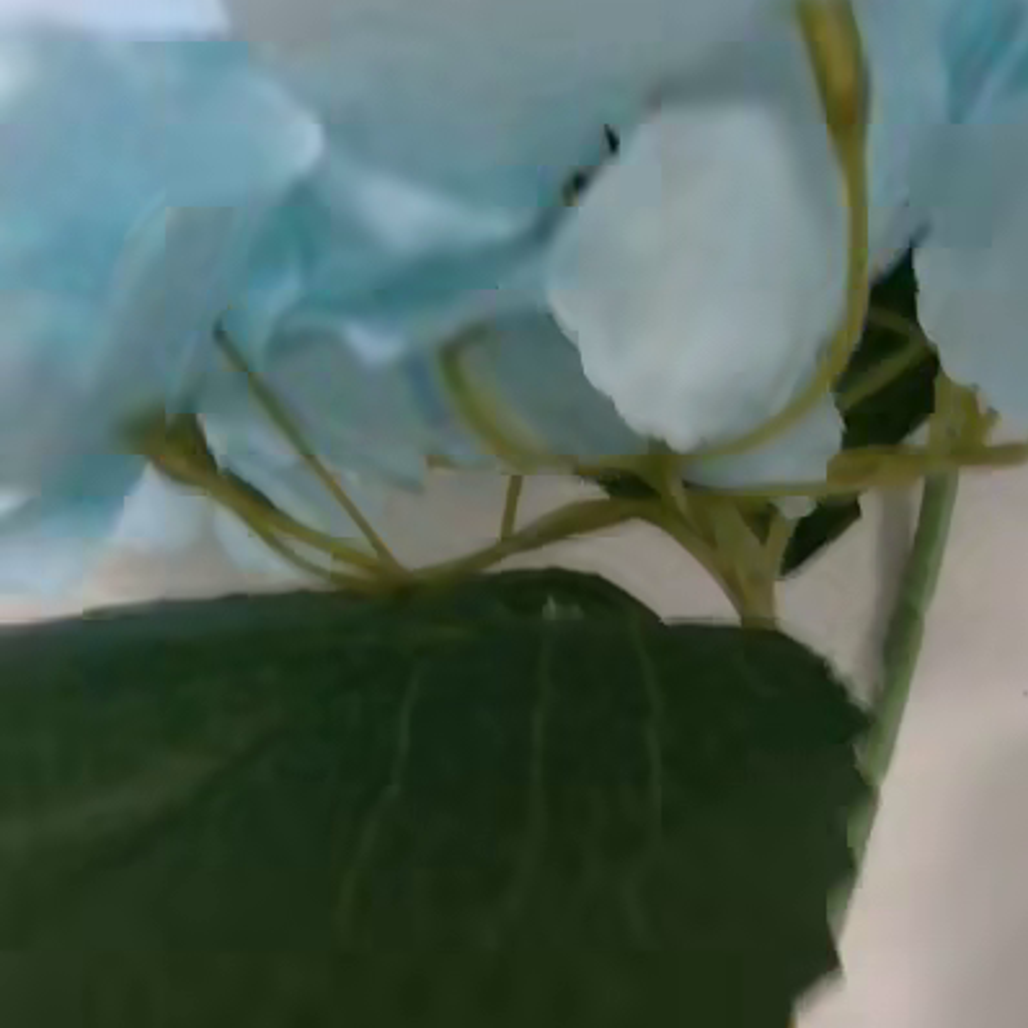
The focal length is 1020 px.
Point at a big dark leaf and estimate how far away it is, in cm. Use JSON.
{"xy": [362, 931], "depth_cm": 6.1}
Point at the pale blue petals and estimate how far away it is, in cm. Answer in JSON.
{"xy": [649, 184], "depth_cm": 6.9}
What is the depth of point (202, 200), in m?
0.07
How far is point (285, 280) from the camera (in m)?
0.08
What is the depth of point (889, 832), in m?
0.19
